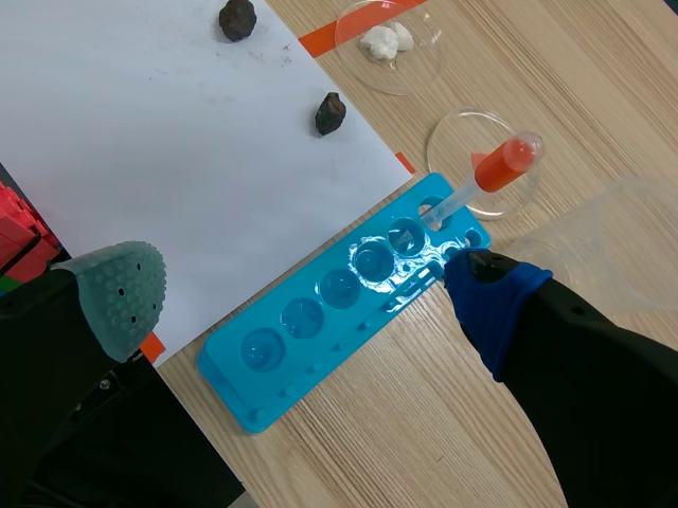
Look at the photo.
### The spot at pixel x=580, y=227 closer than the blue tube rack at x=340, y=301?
No.

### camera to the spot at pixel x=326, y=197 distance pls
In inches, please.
Approximately 11.3 inches.

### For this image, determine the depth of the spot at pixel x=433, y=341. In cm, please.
Approximately 27.7 centimeters.

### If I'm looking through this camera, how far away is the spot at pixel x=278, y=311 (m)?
Approximately 0.239 meters.

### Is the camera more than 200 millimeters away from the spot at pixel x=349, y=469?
Yes.

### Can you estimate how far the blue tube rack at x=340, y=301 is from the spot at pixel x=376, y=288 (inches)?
Approximately 0.9 inches.

